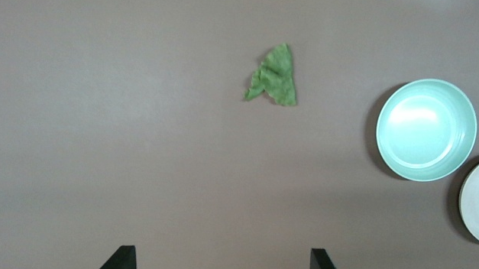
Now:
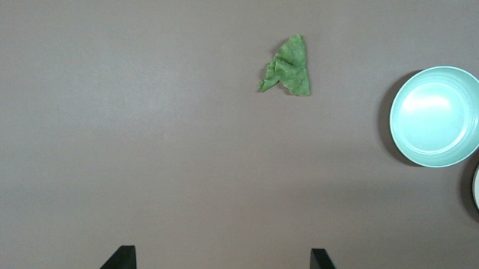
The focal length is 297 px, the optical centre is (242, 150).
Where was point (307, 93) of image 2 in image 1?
[293, 103]
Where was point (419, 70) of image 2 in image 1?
[406, 82]
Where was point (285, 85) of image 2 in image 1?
[270, 94]
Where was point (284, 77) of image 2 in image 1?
[270, 86]
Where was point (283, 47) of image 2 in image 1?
[268, 56]
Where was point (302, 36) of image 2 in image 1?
[288, 45]
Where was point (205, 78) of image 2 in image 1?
[189, 85]
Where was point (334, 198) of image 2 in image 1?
[319, 211]
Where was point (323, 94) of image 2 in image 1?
[309, 104]
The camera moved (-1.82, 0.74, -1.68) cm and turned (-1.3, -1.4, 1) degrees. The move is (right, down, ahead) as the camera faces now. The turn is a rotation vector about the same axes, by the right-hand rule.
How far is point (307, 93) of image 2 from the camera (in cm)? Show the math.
Same point in image 1: (293, 103)
Lens distortion: small
Corrected for the turn = (293, 103) rotated by (1.3, 1.4, -1) degrees = (300, 95)
Disparity in x = 300 - 307 = -7 px, too small to triangulate
Estimated depth ≈ 58.8 cm
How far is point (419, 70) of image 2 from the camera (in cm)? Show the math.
Same point in image 1: (406, 82)
Lens distortion: small
Corrected for the turn = (406, 82) rotated by (1.3, 1.4, -1) degrees = (415, 71)
Disparity in x = 415 - 419 = -4 px, too small to triangulate
Estimated depth ≈ 59.2 cm
